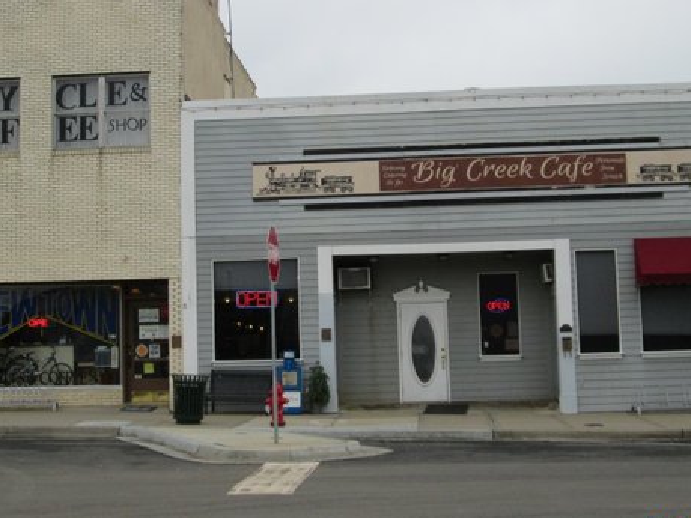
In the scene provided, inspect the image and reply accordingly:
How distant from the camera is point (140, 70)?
23027 mm

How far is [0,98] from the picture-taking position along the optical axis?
921 inches

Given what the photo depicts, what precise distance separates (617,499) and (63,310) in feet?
47.4

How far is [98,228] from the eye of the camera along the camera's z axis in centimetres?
2278

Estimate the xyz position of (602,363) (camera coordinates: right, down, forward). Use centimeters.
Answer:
(479, 194, 2171)

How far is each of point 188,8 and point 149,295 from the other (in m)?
6.05

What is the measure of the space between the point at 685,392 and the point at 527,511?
1156 centimetres

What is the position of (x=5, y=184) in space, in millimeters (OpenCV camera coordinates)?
(-6901, -1509, 23066)

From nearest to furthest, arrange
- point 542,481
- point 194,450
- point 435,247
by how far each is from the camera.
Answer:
point 542,481
point 194,450
point 435,247

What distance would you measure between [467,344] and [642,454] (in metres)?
7.36

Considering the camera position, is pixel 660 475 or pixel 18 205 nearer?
pixel 660 475

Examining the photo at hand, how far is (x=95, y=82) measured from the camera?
2321cm

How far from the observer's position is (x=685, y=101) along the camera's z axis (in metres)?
22.1

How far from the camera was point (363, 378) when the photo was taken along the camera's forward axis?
76.1 feet

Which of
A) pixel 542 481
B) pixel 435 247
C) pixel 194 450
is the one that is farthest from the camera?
pixel 435 247

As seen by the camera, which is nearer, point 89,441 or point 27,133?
point 89,441

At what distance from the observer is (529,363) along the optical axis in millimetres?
22964

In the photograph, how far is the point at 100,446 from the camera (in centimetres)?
1754

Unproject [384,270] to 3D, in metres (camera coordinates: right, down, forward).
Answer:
(0.78, 0.22, 23.20)

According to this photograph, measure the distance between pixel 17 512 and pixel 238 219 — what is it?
11605 mm

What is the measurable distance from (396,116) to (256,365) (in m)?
5.51

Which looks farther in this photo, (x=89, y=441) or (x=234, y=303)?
(x=234, y=303)

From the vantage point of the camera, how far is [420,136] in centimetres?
2223
